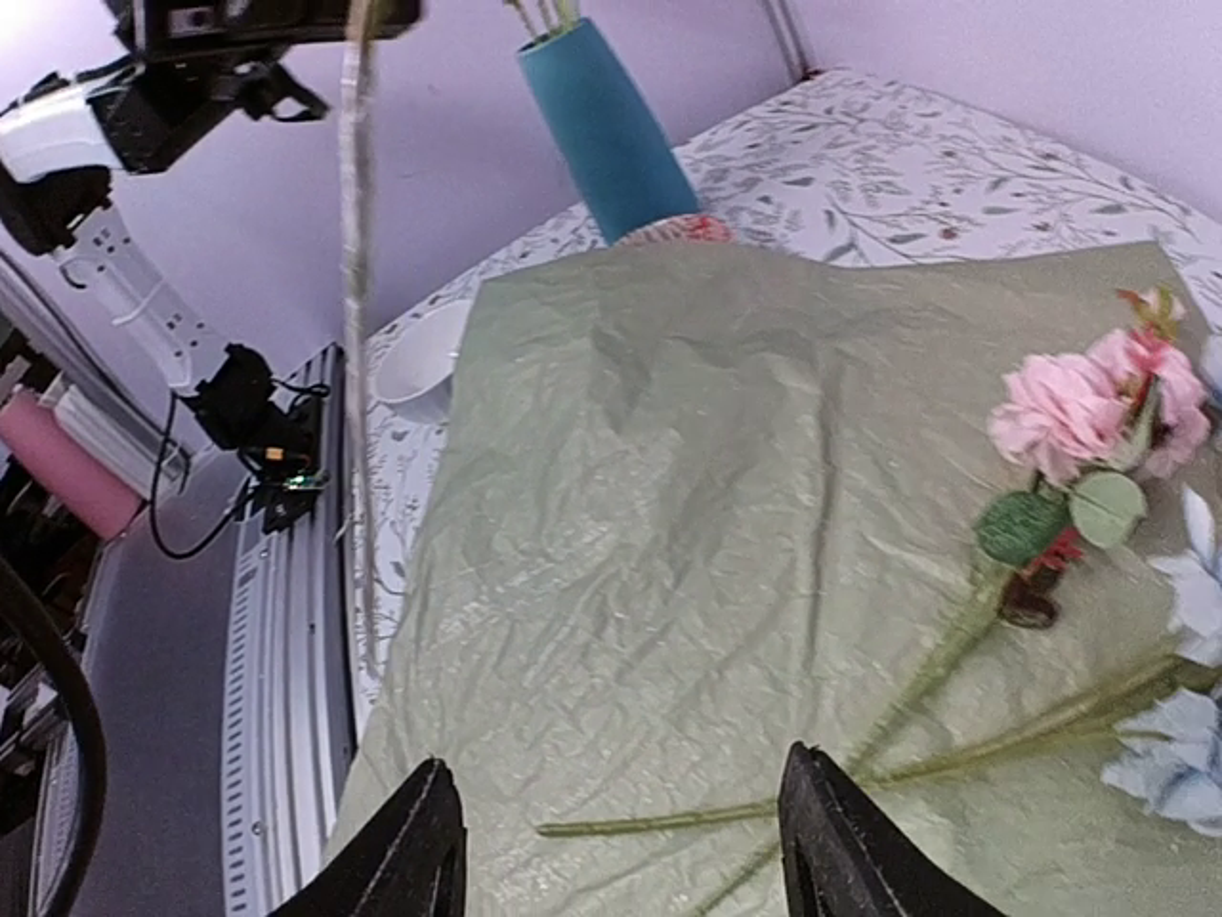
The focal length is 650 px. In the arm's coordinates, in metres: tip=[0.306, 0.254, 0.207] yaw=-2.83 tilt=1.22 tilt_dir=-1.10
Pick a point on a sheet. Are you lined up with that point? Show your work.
Sheet: pixel (718, 472)
Where the gripper would land if lowered straight down: (817, 869)
Offset right in the image: about -0.016 m
Offset up in the image: about 0.210 m
Image right, in the arm's axes = (cos(yaw), sin(yaw)) = (cos(-2.83), sin(-2.83)) = (-0.952, -0.307)
Image up, in the arm's axes = (-sin(yaw), cos(yaw)) = (0.307, -0.952)
Move = offset right * image right + offset up * image up = -0.016 * (-0.952, -0.307) + 0.210 * (0.307, -0.952) = (0.080, -0.195) m
Goal = tip + move = (0.306, 0.254) + (0.080, -0.195) = (0.386, 0.059) m
Length of the move = sqrt(0.080^2 + (-0.195)^2) = 0.211 m
Lined up (within 0.02 m)? 0.211 >= 0.02, so no
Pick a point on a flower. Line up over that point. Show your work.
Flower: pixel (1062, 415)
Where the gripper would land if lowered straight down: (817, 869)
Offset right in the image: about 0.153 m
Offset up in the image: about 0.148 m
Image right, in the arm's axes = (cos(yaw), sin(yaw)) = (cos(-2.83), sin(-2.83)) = (-0.952, -0.307)
Image up, in the arm's axes = (-sin(yaw), cos(yaw)) = (0.307, -0.952)
Move = offset right * image right + offset up * image up = 0.153 * (-0.952, -0.307) + 0.148 * (0.307, -0.952) = (-0.100, -0.188) m
Goal = tip + move = (0.306, 0.254) + (-0.100, -0.188) = (0.206, 0.066) m
Length of the move = sqrt((-0.100)^2 + (-0.188)^2) = 0.213 m
Lined up before the move (within 0.02 m)? 0.213 >= 0.02, so no
